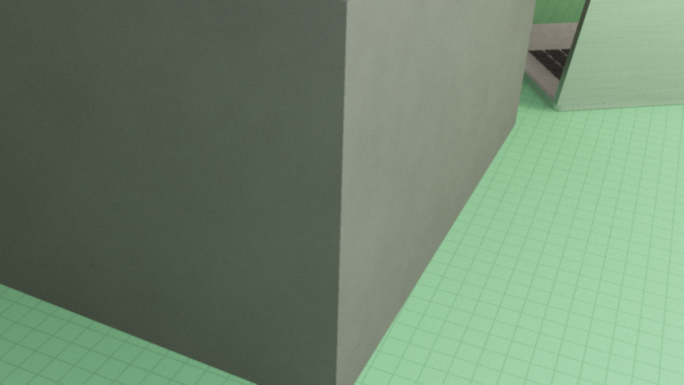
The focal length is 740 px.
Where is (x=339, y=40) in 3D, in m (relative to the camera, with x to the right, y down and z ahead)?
(-0.001, -0.057, 0.280)

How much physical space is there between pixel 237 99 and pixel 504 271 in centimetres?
25.3

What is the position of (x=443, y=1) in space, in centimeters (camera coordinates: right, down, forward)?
(5.2, -9.8, 38.1)

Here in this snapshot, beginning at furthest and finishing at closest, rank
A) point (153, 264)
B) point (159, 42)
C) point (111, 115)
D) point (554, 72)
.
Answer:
point (554, 72)
point (153, 264)
point (111, 115)
point (159, 42)

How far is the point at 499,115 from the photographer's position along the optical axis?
0.600 m

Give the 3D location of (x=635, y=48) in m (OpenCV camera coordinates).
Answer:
(0.264, -0.129, 0.666)

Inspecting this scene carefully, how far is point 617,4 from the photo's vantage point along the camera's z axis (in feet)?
2.064

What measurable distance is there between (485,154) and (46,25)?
0.353 meters

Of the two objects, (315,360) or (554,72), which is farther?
(554,72)

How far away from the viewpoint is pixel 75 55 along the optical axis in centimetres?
34.5

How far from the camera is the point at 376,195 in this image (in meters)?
0.360

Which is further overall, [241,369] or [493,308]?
[493,308]

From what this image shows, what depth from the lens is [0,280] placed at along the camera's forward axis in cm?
46.9

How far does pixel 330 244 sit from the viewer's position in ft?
1.089

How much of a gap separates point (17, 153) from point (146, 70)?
0.117 m

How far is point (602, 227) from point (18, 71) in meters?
0.401

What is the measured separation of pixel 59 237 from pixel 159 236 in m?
0.077

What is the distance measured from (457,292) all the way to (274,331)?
5.75 inches

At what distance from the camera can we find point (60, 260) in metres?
0.429

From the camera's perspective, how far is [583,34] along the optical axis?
0.645 meters

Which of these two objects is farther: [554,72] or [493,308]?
[554,72]

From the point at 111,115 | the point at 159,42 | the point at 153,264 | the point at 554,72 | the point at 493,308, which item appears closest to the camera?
the point at 159,42

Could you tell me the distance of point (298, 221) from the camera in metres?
0.334
